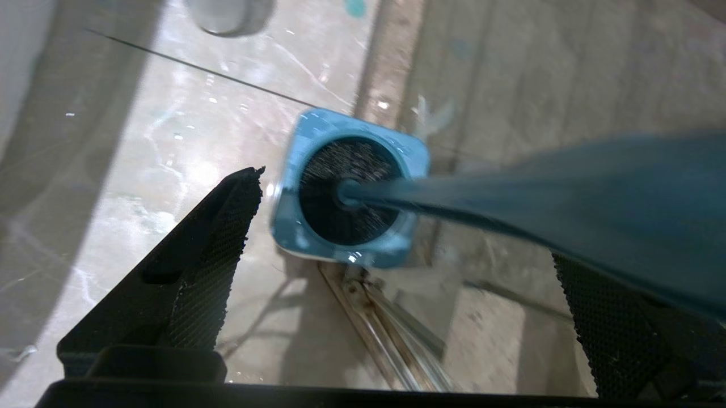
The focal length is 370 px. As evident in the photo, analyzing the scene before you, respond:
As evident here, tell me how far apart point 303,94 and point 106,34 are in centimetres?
20.0

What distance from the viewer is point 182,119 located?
1.243 ft

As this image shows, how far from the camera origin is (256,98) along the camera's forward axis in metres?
0.397

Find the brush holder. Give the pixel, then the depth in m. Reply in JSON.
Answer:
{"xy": [363, 249], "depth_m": 0.256}

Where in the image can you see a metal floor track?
[374,317]

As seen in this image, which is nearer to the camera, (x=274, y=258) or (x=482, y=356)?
(x=482, y=356)

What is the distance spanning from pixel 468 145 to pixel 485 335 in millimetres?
305

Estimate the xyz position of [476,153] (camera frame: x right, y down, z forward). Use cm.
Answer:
(13.8, -6.1, 44.4)

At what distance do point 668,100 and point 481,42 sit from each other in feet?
1.101

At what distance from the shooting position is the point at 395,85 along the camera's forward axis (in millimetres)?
391

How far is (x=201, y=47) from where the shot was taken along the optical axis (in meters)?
0.382

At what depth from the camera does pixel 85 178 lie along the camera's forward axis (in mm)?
357

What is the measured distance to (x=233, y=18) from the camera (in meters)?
0.385

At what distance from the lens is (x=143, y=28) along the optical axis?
366 millimetres

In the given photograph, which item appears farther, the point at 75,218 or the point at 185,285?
the point at 75,218

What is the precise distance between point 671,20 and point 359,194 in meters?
0.611

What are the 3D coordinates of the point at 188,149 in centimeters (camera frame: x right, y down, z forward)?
(-18.4, -5.7, 38.1)

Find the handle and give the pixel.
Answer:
(566, 193)

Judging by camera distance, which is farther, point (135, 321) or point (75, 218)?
point (75, 218)

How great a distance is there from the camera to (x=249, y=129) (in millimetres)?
396
